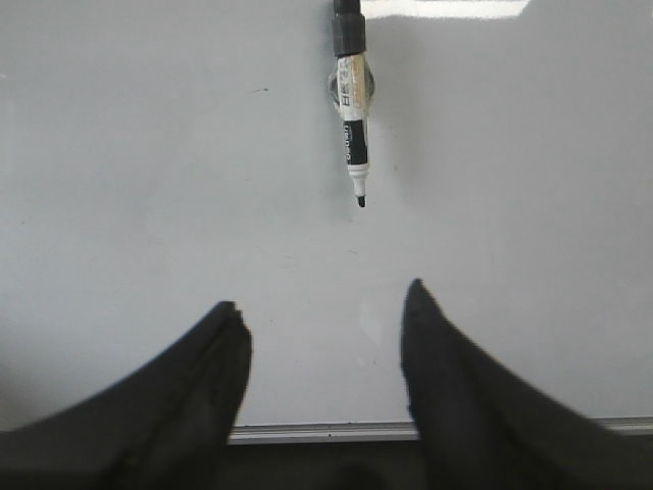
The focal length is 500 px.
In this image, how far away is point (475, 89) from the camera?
13.04 inches

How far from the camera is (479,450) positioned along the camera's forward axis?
3.10 inches

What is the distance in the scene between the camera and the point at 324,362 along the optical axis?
404 mm

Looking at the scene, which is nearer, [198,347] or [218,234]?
[198,347]

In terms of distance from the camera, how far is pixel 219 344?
0.10 metres

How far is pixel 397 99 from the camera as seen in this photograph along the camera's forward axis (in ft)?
1.09

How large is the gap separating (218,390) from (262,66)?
0.26 metres

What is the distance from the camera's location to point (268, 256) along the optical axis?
369mm

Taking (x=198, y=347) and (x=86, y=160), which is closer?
(x=198, y=347)

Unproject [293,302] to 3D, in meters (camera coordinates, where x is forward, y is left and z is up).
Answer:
(0.383, 0.026, -0.062)

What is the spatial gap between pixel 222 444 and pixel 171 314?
0.30 m

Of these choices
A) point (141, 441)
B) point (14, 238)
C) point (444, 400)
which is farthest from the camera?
point (14, 238)

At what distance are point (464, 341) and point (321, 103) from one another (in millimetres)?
257

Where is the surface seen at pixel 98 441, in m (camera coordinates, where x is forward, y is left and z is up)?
(0.064, 0.029, -0.028)

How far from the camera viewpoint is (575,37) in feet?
1.05

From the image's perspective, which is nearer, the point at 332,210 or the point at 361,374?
the point at 332,210

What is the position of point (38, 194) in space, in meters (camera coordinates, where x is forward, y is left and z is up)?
(0.348, 0.199, 0.019)

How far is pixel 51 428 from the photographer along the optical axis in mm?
68

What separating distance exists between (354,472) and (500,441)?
1.306ft

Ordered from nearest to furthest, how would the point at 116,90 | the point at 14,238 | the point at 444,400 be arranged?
the point at 444,400, the point at 116,90, the point at 14,238

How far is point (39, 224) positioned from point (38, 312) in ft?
0.24

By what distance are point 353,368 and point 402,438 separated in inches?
3.05

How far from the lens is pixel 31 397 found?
40.7 centimetres
